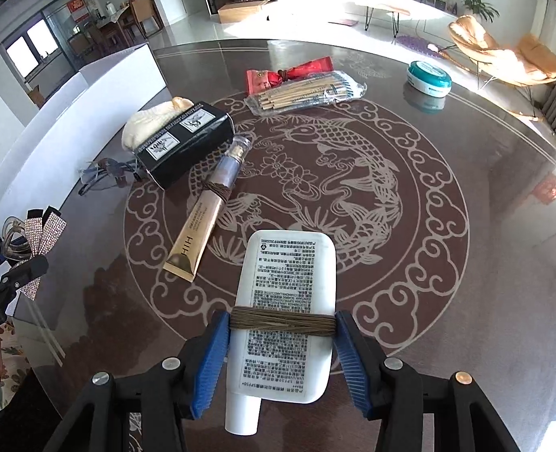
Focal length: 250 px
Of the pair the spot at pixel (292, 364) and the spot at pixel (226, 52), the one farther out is the spot at pixel (226, 52).
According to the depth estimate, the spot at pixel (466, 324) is 15 centimetres from the camera.
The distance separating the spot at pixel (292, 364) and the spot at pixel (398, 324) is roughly 11 centimetres.
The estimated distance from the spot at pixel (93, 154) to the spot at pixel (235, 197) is 28 centimetres.
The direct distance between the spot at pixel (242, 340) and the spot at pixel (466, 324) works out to 18 centimetres.
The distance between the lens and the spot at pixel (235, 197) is 23 centimetres.
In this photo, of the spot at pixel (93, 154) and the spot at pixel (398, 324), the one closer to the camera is the spot at pixel (398, 324).
